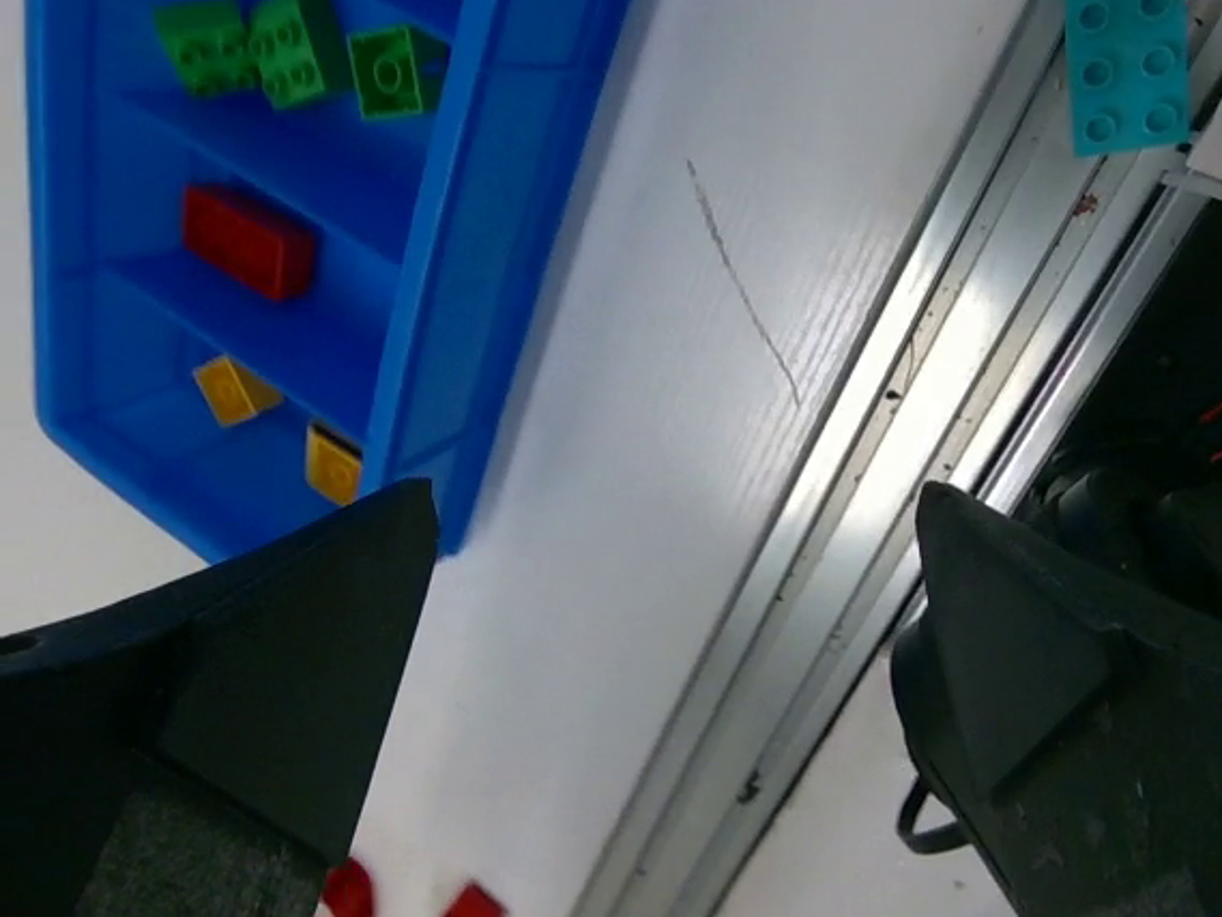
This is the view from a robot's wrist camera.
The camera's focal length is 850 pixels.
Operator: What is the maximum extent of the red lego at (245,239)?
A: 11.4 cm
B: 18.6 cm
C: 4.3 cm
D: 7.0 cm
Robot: D
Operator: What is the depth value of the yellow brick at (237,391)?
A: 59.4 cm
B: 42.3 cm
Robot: B
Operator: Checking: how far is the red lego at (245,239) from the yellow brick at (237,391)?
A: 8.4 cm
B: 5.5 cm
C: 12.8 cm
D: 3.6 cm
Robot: A
